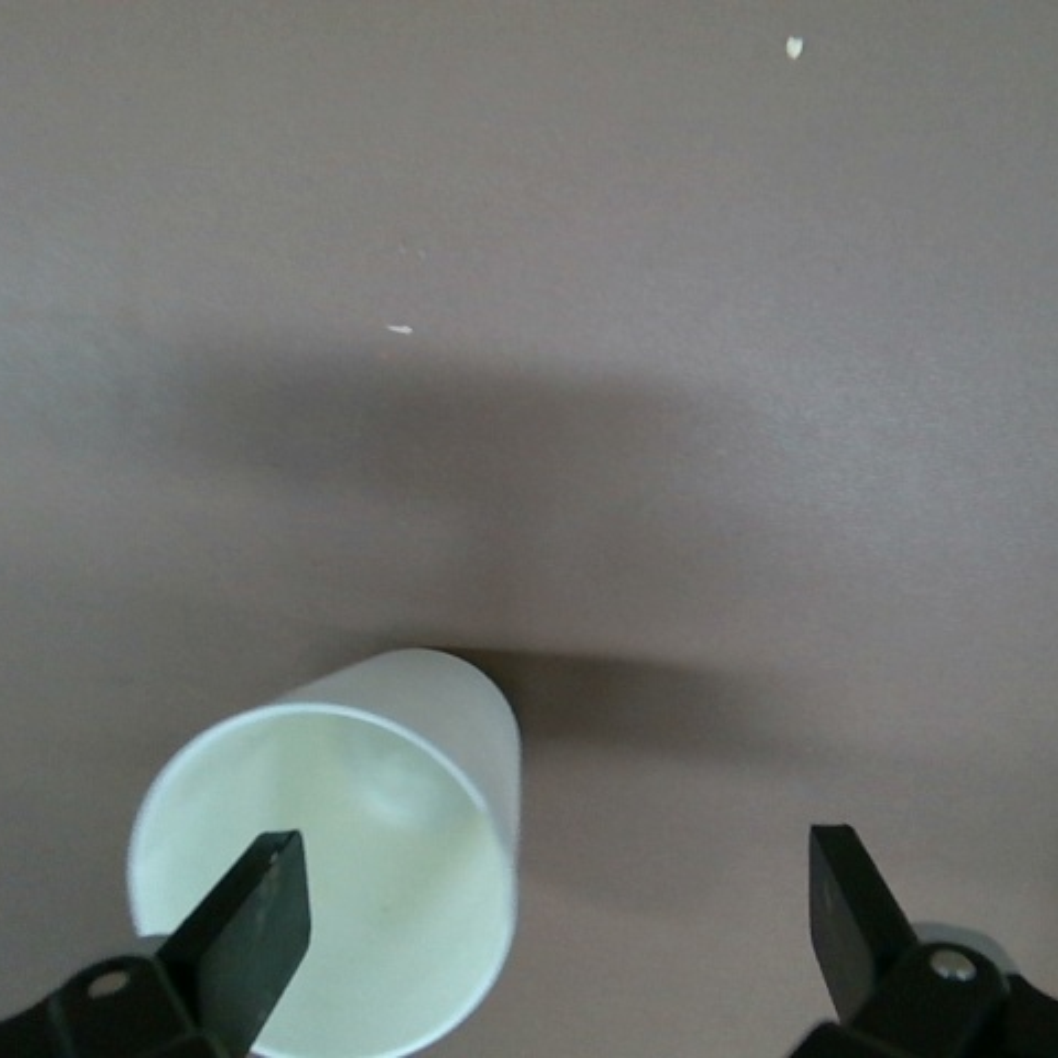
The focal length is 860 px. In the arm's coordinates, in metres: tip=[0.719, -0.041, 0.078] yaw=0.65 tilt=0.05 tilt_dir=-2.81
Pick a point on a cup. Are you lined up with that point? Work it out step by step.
Cup: pixel (391, 759)
Going straight down, the gripper lands at: (584, 716)
Offset right in the image ≈ -0.055 m
Offset up in the image ≈ -0.012 m
Image right, in the arm's axes = (cos(yaw), sin(yaw)) = (cos(0.65), sin(0.65)) = (0.796, 0.605)
Image up, in the arm's axes = (-sin(yaw), cos(yaw)) = (-0.605, 0.796)
Move = offset right × image right + offset up × image up = -0.055 × (0.796, 0.605) + (-0.012) × (-0.605, 0.796) = (-0.037, -0.043) m
New position = tip + move = (0.719, -0.041) + (-0.037, -0.043) = (0.682, -0.084) m
Length of the move = √((-0.037)² + (-0.043)²) = 0.057 m
Lined up (within 0.02 m)? 0.057 ≥ 0.02, so no
